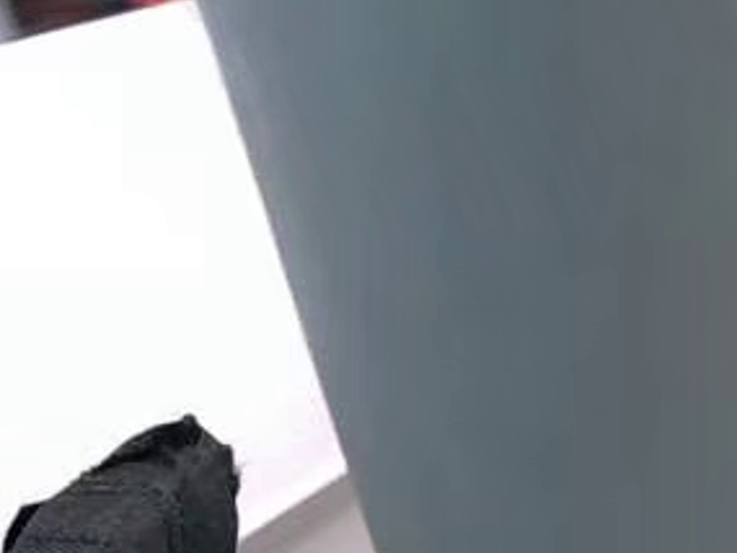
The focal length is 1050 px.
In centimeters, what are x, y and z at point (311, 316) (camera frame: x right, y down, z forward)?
(-0.3, 0.2, 6.1)

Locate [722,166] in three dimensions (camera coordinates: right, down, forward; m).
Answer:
(0.016, -0.005, 0.045)

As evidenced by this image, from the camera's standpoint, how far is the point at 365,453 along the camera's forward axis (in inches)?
2.40

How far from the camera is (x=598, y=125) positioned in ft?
0.15

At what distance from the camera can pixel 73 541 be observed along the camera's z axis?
0.08m

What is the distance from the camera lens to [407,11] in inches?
1.81

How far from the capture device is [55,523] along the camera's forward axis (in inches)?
3.25

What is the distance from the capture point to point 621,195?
0.150ft

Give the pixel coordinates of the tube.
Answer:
[660,313]

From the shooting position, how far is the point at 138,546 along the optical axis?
8.0 cm

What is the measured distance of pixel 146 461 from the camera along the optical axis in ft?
0.32
